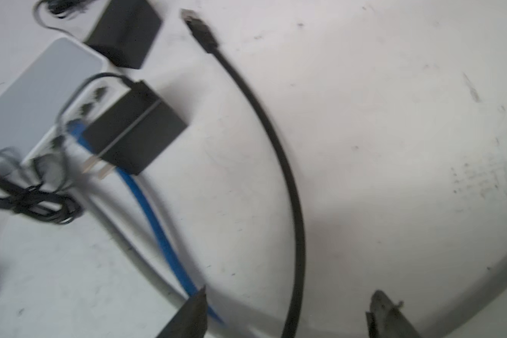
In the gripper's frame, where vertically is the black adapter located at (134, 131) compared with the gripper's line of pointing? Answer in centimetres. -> up: 3.1
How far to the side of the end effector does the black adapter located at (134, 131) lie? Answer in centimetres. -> left: 9.1
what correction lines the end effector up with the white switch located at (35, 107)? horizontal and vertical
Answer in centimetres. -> left: 18.3; up: 3.4
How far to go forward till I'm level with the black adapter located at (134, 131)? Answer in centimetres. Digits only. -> 8.5
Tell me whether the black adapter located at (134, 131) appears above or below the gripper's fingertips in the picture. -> above
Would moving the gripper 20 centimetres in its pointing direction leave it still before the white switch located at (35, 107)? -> no
